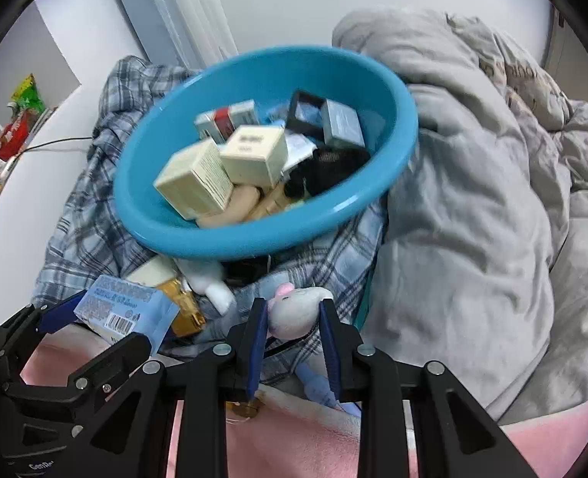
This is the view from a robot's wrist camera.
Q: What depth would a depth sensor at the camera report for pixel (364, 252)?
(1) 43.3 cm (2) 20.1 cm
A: (2)
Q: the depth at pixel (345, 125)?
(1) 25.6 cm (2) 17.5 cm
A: (1)
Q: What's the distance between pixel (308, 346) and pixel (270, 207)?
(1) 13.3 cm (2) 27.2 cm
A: (1)
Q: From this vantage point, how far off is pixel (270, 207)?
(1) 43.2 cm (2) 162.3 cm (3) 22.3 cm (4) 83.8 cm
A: (3)
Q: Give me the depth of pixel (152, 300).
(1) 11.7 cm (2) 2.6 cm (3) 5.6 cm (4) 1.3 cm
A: (1)
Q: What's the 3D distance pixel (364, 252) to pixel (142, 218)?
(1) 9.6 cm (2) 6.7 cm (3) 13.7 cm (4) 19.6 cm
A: (4)
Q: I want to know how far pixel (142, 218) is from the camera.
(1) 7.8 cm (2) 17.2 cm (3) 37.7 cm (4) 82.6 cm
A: (2)
